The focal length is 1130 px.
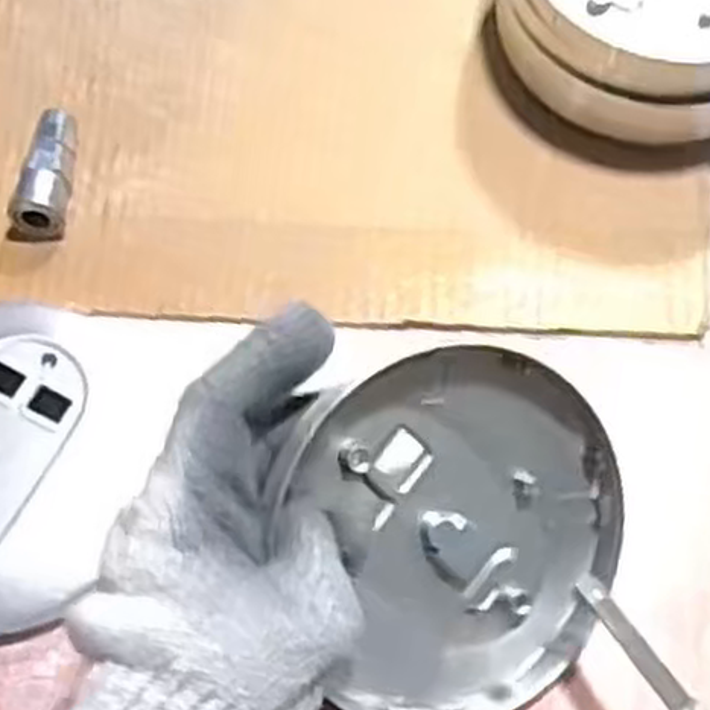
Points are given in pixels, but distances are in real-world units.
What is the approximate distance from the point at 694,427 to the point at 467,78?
18.5 cm

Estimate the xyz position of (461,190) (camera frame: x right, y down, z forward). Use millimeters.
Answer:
(46, -71, 498)

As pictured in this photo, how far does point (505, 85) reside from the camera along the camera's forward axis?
515 mm

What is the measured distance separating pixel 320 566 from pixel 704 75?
0.261m

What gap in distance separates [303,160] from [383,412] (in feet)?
0.539

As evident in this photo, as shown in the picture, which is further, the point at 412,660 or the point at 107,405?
the point at 107,405

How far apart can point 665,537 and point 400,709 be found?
126mm

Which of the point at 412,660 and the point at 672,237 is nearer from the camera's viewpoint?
the point at 412,660

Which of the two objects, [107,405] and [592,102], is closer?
[107,405]

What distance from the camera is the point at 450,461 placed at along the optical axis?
16.04 inches

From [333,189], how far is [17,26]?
6.70 inches

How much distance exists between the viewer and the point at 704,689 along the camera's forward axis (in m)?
0.413

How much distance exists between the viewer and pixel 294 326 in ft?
1.208

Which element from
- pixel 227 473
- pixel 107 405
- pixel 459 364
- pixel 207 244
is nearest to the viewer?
pixel 227 473

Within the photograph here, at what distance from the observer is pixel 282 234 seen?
0.499 metres

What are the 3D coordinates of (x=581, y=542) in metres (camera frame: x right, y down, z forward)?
(0.086, 0.071, 0.427)

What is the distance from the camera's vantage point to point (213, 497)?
0.342 m

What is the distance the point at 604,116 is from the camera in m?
0.508

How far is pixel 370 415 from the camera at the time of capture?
15.37 inches

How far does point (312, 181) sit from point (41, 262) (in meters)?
0.123

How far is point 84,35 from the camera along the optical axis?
53.4 centimetres

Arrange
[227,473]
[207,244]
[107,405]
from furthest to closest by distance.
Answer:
[207,244]
[107,405]
[227,473]

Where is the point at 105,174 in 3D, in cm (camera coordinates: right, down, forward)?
(-11.1, -8.0, 50.7)
